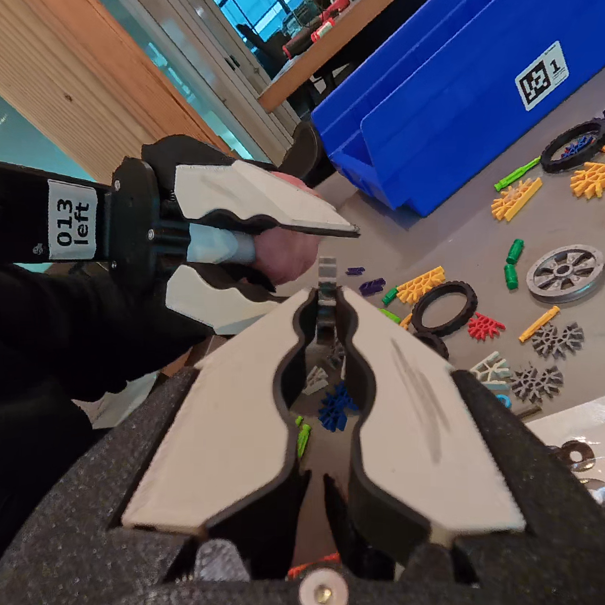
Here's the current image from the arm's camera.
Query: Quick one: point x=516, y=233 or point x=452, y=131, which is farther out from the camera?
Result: Point x=452, y=131
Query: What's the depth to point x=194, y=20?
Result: 4973 mm
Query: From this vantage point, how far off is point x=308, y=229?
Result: 158 mm
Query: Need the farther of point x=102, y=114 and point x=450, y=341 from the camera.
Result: Point x=102, y=114
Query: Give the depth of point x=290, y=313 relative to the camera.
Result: 118 mm
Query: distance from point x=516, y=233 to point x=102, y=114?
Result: 702 mm
